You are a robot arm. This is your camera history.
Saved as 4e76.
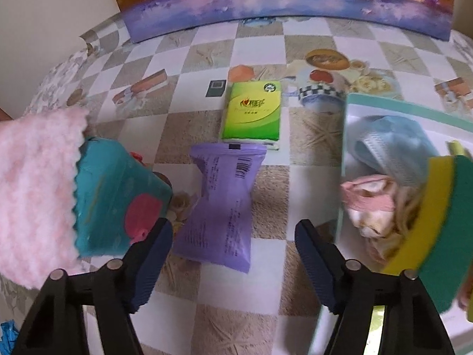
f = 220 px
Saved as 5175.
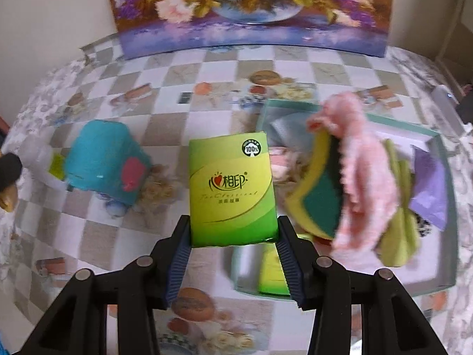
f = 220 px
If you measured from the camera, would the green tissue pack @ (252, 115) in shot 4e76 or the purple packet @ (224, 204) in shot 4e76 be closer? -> The purple packet
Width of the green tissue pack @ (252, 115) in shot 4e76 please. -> About 4.8 cm
